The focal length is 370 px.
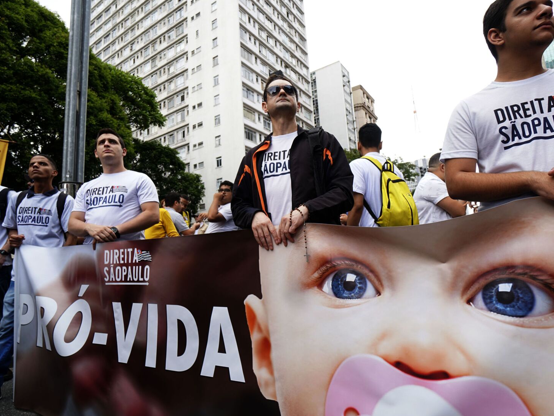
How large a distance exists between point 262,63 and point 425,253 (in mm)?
40826

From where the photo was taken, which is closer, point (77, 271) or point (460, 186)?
point (460, 186)

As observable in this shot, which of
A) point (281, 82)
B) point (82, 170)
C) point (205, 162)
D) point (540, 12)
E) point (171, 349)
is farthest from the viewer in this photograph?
point (205, 162)

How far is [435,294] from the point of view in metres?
1.26

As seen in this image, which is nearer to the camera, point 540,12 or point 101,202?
point 540,12

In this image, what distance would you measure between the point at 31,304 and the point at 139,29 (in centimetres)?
4990

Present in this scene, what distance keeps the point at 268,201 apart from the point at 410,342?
3.72 ft

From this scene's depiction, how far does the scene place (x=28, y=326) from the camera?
109 inches

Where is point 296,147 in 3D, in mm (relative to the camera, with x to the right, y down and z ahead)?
(116, -350, 2118)

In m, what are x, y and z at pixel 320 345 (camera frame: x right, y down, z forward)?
(0.18, 0.56, 1.46)

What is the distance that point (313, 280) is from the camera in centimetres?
155

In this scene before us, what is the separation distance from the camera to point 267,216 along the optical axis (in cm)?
181

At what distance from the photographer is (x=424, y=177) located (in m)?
3.31

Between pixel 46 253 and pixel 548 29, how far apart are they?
3230 mm

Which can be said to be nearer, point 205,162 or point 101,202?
point 101,202

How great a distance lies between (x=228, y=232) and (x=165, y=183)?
2878 centimetres

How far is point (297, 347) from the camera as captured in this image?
59.8 inches

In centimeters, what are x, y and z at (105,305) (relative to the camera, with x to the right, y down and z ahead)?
(-105, 60, 229)

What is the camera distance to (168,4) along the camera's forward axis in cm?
4240

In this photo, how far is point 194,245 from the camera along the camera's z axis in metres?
1.97

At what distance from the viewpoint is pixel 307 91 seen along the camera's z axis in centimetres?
4664

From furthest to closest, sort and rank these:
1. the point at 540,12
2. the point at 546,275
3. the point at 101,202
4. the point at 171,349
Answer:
the point at 101,202 > the point at 171,349 > the point at 540,12 > the point at 546,275

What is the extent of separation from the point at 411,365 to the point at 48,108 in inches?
689
